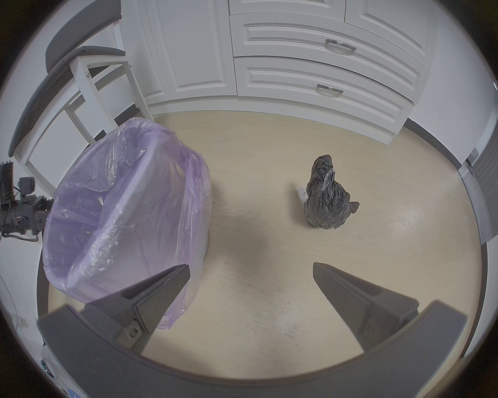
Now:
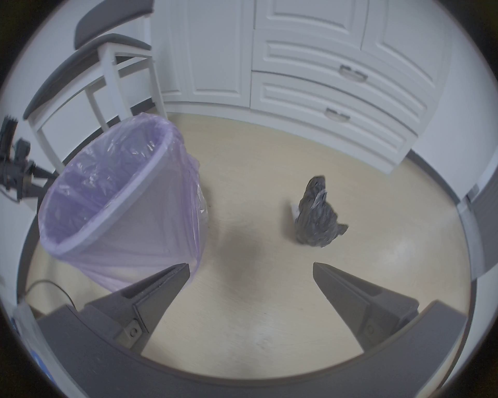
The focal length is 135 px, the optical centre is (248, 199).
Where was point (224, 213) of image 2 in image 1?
[229, 208]
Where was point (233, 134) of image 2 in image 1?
[225, 125]
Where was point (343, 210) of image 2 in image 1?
[350, 186]
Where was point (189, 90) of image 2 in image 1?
[171, 89]
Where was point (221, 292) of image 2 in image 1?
[240, 289]
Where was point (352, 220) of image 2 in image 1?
[360, 196]
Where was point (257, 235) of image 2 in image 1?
[267, 225]
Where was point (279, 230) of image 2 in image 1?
[289, 216]
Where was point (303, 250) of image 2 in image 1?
[316, 234]
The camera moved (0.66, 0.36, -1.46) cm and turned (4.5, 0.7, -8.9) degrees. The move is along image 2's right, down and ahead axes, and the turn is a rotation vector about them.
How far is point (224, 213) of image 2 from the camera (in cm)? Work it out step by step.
Same point in image 1: (229, 208)
Lens distortion: small
Without the rotation = (229, 208) rotated by (-4.5, -0.7, 8.9) degrees = (225, 215)
Shift in y = 215 - 213 = 2 px, too small to triangulate
Depth by eye ≈ 35.1 cm
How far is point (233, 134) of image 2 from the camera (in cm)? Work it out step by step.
Same point in image 1: (225, 125)
Lens distortion: too large to triangulate
Depth by eye ≈ 58.7 cm
